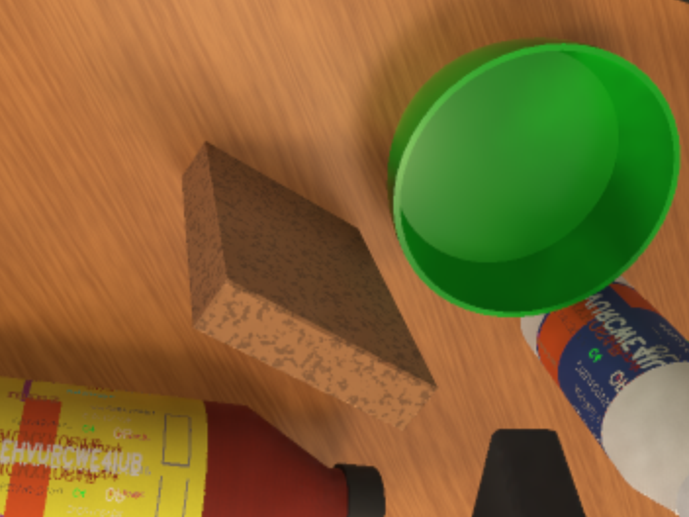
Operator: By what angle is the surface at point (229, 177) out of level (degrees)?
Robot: 90
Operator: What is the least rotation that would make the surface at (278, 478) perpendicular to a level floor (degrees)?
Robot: 28
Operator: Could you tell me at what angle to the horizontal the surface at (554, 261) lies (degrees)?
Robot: 75
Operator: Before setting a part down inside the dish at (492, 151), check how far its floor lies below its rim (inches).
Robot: 1.0
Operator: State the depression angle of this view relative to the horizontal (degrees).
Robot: 60
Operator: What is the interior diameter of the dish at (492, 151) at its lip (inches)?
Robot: 3.5
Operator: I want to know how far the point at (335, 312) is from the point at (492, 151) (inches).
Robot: 4.1
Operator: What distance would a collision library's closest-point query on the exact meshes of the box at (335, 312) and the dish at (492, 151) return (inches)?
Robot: 0.4
